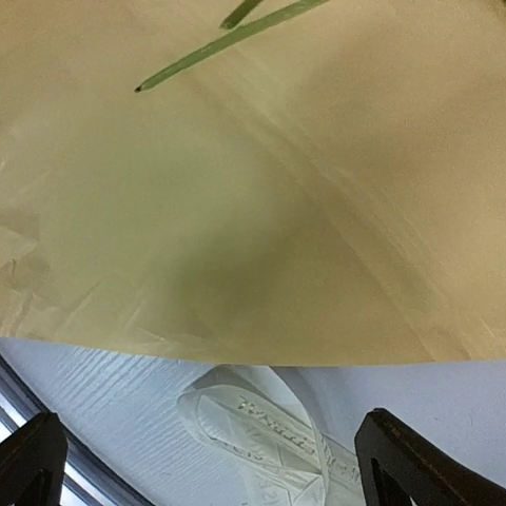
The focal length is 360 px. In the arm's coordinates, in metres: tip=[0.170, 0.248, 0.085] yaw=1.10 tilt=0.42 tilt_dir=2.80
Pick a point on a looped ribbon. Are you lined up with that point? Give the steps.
Looped ribbon: at (294, 466)
Spot straight below the gripper: (225, 344)
Offset right in the image ≈ 0.041 m
Offset up in the image ≈ -0.081 m
Image right, in the arm's axes = (cos(yaw), sin(yaw)) = (cos(1.10), sin(1.10)) = (0.454, 0.891)
Image up, in the arm's axes = (-sin(yaw), cos(yaw)) = (-0.891, 0.454)
Move = offset right × image right + offset up × image up = 0.041 × (0.454, 0.891) + (-0.081) × (-0.891, 0.454) = (0.091, 0.000) m
Target = tip + move = (0.170, 0.248) + (0.091, 0.000) = (0.261, 0.248) m
Distance to move = √(0.091² + 0.000²) = 0.091 m
Lined up (within 0.02 m)? 0.091 ≥ 0.02, so no
